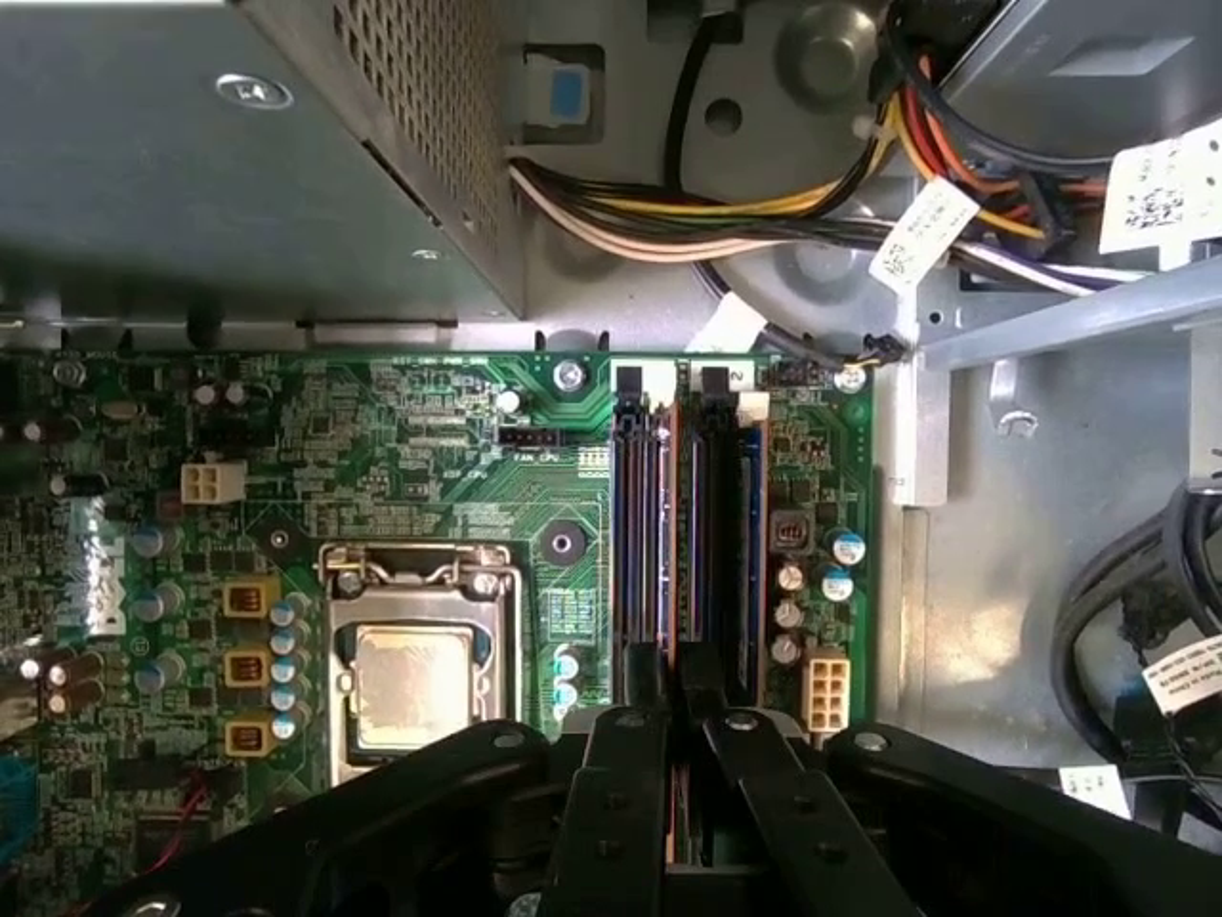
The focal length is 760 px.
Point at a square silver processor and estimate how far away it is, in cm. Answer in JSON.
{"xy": [413, 698], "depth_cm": 19.5}
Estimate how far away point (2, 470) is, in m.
0.20
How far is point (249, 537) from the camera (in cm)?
19.9
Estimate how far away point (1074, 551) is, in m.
0.21
